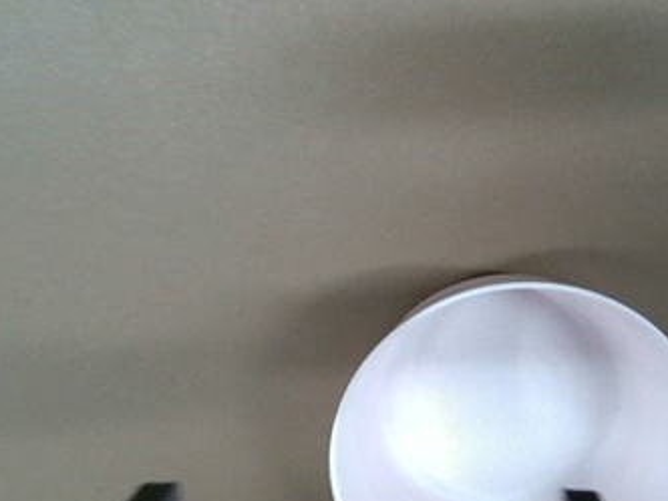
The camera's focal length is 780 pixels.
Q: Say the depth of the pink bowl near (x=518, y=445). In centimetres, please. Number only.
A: 27.9
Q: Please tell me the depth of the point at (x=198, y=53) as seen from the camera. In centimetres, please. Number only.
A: 25.7
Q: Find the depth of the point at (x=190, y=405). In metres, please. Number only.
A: 0.288
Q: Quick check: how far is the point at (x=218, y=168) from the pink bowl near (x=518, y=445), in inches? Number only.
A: 5.7
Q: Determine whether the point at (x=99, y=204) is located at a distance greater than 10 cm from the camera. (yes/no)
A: yes
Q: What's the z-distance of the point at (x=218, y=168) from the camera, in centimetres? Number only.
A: 26.6
